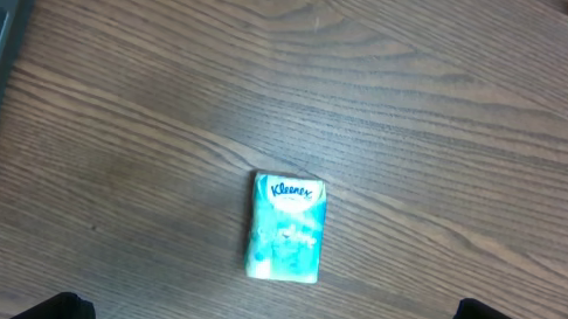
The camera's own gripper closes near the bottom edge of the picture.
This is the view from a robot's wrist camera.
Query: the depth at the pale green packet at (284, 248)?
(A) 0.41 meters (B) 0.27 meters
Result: (B) 0.27 meters
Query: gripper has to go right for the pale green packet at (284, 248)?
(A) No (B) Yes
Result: (B) Yes
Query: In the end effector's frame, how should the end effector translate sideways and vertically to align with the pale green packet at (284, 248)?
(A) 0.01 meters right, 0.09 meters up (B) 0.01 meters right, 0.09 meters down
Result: (B) 0.01 meters right, 0.09 meters down
